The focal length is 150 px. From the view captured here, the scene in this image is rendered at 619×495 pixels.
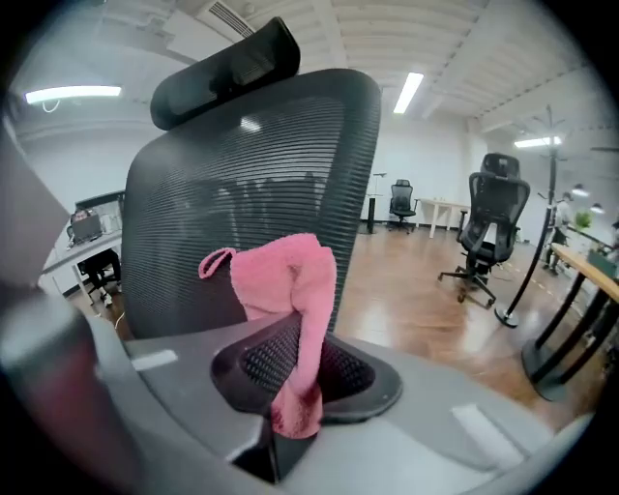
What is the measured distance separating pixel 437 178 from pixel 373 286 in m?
3.12

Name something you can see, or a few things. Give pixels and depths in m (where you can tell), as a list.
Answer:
- backrest (262, 185)
- cloth (291, 291): 0.100 m
- pole stand (542, 243)

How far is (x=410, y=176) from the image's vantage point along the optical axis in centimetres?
265.3

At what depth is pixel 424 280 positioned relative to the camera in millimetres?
1209

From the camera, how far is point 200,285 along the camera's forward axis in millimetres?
124

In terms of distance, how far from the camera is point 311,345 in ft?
0.30

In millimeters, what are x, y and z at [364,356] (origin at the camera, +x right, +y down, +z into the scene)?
(28, 61, 64)

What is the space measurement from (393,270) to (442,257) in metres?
0.93

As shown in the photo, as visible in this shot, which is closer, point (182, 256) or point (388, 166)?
point (182, 256)

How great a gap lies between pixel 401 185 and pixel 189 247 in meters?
3.46

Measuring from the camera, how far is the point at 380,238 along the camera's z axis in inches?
93.08

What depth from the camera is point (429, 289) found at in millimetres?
1084

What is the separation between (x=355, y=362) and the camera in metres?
0.06

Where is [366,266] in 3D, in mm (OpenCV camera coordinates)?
(611, 256, 1558)

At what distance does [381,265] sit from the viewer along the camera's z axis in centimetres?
155.7

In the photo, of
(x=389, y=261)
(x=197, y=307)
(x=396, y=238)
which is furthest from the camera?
(x=396, y=238)

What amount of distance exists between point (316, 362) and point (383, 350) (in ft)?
0.17

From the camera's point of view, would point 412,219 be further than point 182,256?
Yes
